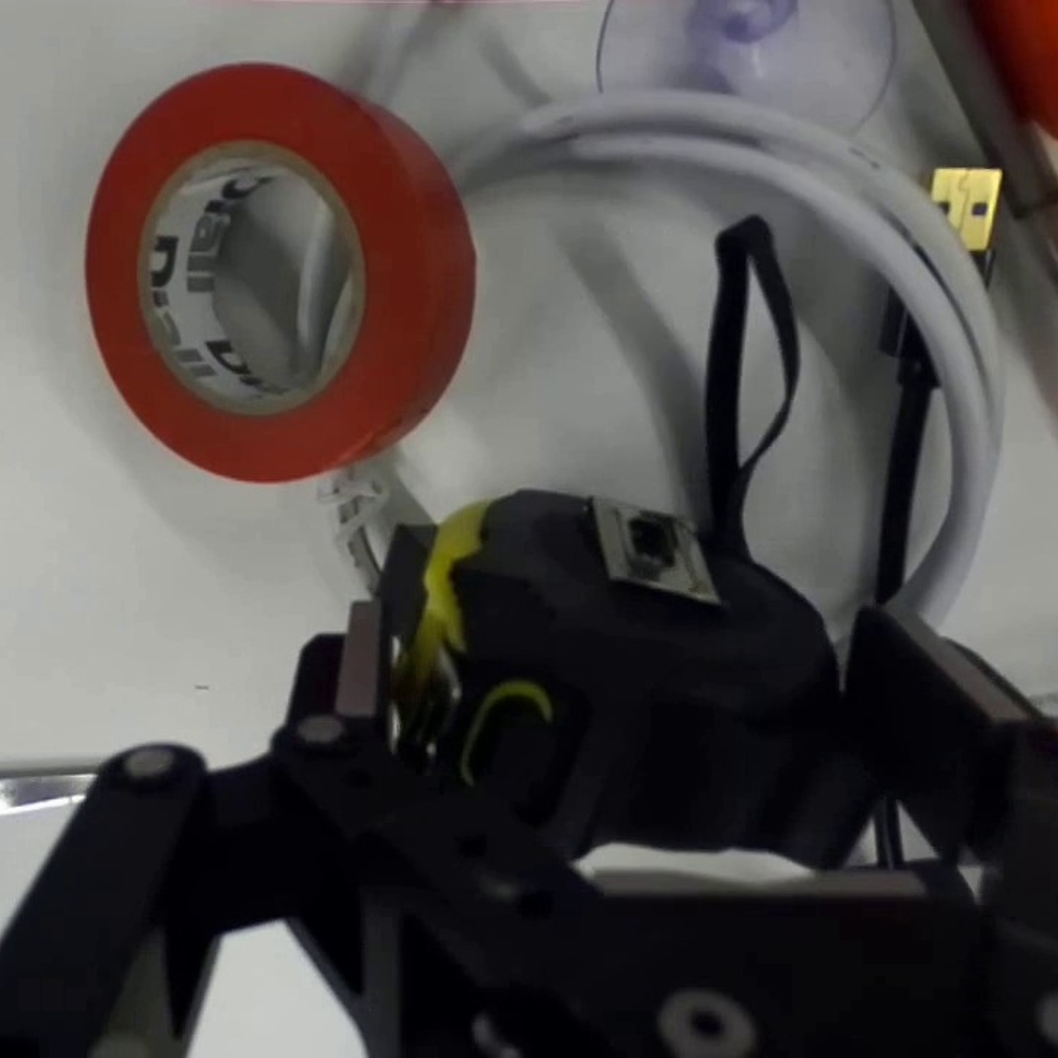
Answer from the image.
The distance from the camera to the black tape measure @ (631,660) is 14.4 centimeters.
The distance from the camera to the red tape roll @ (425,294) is 15.4 centimeters.
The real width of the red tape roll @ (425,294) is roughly 6.7 centimeters.
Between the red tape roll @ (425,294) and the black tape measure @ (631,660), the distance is 6.3 centimeters.
